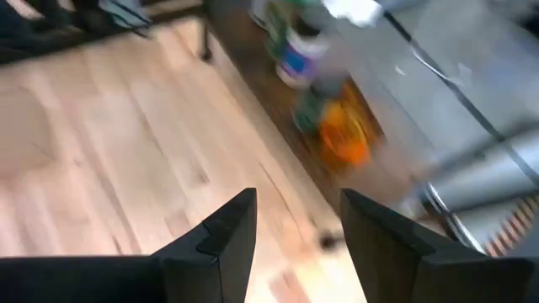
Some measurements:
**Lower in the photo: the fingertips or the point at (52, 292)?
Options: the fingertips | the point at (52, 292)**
the point at (52, 292)

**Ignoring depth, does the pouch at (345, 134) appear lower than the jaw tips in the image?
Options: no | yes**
no

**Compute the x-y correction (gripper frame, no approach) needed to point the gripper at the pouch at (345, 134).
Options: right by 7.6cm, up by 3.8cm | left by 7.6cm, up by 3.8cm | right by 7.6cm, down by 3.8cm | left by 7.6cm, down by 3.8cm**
right by 7.6cm, down by 3.8cm

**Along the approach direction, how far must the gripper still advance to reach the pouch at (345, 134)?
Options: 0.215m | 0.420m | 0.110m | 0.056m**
0.215m

